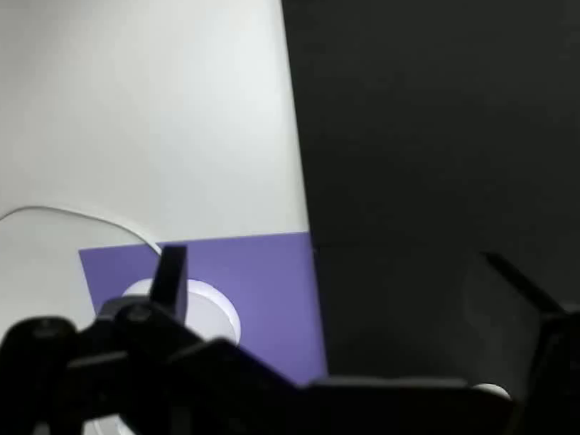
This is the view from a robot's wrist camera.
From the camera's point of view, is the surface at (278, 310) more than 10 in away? yes
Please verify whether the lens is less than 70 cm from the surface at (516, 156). yes
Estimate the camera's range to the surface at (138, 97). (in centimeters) approx. 56.1 cm
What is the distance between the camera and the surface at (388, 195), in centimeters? approx. 58.8 cm
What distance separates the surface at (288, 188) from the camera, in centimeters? approx. 59.1 cm
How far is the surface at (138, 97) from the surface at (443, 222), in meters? approx. 0.364 m
